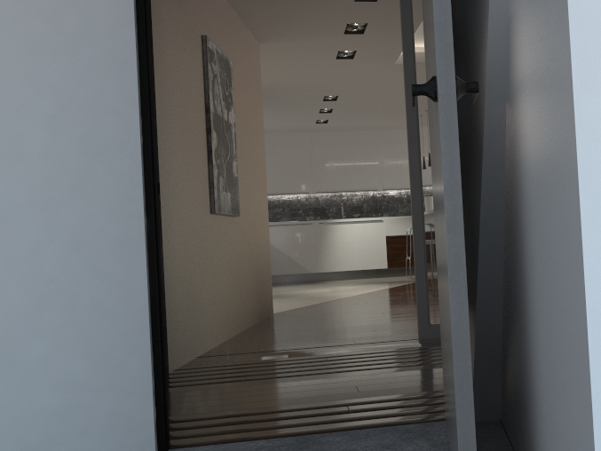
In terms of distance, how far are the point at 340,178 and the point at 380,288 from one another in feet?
11.5

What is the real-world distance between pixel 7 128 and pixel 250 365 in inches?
82.4

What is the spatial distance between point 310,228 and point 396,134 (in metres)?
2.22

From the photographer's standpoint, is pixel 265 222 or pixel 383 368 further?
pixel 265 222

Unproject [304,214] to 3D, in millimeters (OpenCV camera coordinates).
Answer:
(73, -190, 13537)

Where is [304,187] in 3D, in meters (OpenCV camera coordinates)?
(0.07, -0.63, 13.22)

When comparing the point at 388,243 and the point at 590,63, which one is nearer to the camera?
the point at 590,63

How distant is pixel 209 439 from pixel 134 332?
0.45 metres

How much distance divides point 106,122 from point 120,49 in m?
0.23

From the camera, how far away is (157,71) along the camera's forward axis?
4.29 m

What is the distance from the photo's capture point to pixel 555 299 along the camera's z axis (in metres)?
1.33

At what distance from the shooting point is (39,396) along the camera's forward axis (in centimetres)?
252

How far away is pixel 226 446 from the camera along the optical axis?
8.37 ft

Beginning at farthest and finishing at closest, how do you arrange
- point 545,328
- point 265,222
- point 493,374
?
1. point 265,222
2. point 493,374
3. point 545,328

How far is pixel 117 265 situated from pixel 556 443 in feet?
5.08

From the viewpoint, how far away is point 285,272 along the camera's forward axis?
12820 mm

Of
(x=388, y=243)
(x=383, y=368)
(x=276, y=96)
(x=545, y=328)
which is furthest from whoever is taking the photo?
(x=388, y=243)

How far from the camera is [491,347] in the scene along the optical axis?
236 centimetres

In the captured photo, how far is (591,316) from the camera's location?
1.07 metres

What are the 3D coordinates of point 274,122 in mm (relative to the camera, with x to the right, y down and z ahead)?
(-372, -1569, 12088)

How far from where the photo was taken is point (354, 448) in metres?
2.36

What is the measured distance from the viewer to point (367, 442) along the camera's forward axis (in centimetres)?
242

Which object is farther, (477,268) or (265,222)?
(265,222)
